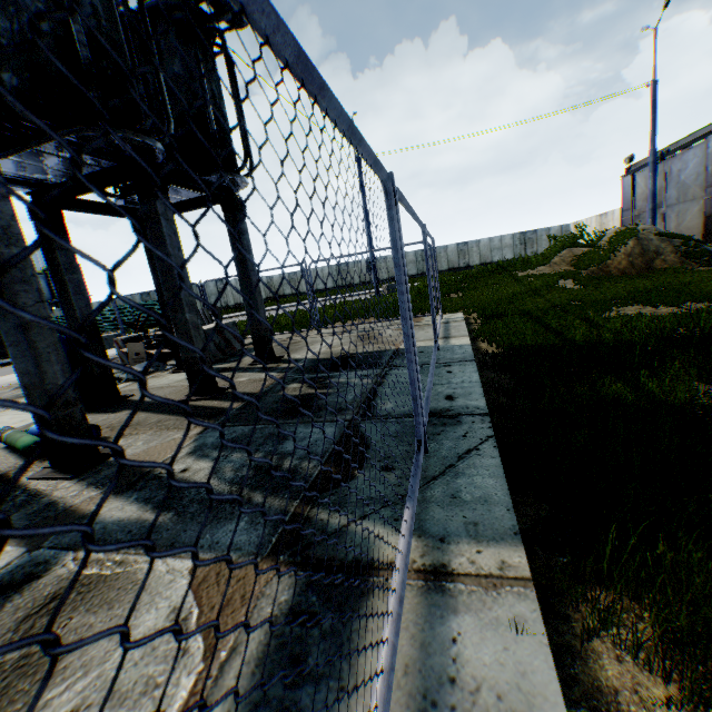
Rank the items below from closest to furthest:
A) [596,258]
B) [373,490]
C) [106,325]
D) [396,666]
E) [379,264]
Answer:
[396,666]
[373,490]
[596,258]
[106,325]
[379,264]

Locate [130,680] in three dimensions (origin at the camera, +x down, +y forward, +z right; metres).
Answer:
(1.42, 1.55, -0.98)

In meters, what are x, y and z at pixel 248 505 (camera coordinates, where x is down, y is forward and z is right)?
(1.13, 2.69, -0.81)

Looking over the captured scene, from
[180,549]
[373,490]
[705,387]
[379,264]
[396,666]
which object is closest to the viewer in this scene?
[180,549]

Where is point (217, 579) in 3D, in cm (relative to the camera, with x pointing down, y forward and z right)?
(128, 204, -79)

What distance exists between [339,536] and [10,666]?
1.68 m

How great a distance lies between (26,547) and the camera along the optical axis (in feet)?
8.59

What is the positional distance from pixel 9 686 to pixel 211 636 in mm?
902

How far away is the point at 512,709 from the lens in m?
1.25

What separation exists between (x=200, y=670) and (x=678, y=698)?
1901 millimetres

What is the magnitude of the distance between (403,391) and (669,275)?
39.6 feet

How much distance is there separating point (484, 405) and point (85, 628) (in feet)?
11.5

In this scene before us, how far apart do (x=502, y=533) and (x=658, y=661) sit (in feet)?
2.42

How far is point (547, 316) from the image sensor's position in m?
8.08

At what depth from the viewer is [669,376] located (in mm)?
3785

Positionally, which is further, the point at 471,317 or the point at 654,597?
the point at 471,317

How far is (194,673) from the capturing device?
1.54 meters

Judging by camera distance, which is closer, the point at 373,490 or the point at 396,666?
the point at 396,666

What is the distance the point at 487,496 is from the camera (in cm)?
236

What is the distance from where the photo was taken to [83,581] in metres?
2.19

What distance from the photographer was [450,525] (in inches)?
84.9

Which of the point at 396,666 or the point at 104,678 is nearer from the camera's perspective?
the point at 396,666

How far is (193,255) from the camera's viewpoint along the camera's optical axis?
1.71 feet
